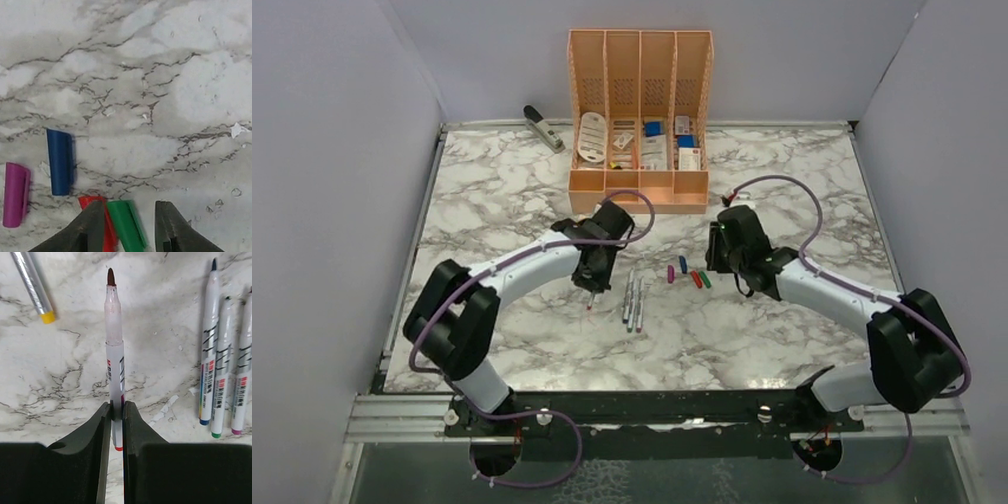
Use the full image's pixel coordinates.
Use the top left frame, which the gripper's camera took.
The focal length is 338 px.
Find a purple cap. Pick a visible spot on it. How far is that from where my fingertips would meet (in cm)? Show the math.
Where the fingertips would meet: pixel (129, 207), depth ≈ 14.9 cm
Purple cap: pixel (16, 194), depth ≈ 21.3 cm
Forward = object depth − fingertip depth = 21.3 − 14.9 = 6.4 cm
Right of the fingertips ≈ -7.5 cm
Down from the fingertips ≈ 0.0 cm
Total distance = √(forward² + right² + down²) = √(6.4² + (-7.5)² + 0.0²) = 9.9 cm
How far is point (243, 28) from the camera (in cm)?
19.5
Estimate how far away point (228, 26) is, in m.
0.196
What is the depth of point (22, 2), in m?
0.213
